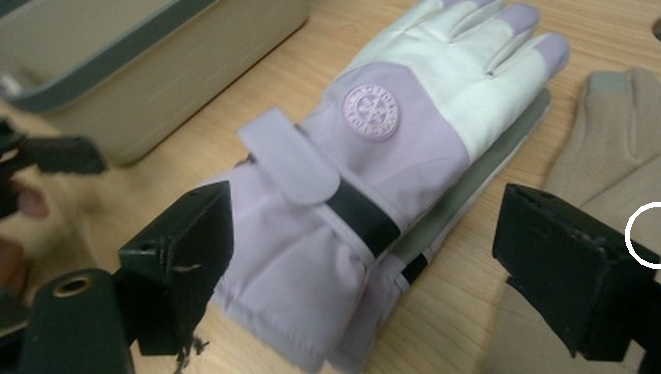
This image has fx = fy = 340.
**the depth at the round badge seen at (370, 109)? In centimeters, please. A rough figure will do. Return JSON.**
{"value_cm": 16}

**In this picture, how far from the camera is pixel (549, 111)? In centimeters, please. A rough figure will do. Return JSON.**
{"value_cm": 24}

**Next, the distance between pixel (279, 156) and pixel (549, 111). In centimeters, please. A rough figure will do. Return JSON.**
{"value_cm": 20}

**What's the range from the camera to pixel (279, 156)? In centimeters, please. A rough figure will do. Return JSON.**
{"value_cm": 16}

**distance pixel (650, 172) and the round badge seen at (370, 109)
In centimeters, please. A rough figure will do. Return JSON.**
{"value_cm": 15}

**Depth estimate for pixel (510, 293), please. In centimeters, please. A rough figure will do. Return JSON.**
{"value_cm": 18}

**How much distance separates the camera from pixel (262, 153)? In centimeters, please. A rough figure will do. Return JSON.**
{"value_cm": 16}

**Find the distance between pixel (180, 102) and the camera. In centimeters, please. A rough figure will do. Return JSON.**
{"value_cm": 28}

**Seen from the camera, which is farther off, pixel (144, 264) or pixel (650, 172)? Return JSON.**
{"value": "pixel (650, 172)"}

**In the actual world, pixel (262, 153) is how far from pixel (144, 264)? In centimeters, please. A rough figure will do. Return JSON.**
{"value_cm": 10}

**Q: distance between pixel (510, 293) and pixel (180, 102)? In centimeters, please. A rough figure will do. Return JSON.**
{"value_cm": 27}

